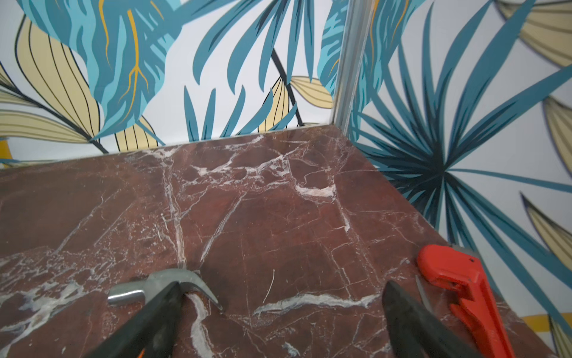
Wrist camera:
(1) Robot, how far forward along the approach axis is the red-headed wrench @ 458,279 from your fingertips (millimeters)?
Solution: 76 mm
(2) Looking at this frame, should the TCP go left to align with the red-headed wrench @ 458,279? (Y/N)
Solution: N
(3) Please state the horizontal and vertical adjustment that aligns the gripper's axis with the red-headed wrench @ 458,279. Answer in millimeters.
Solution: right 177 mm / down 89 mm
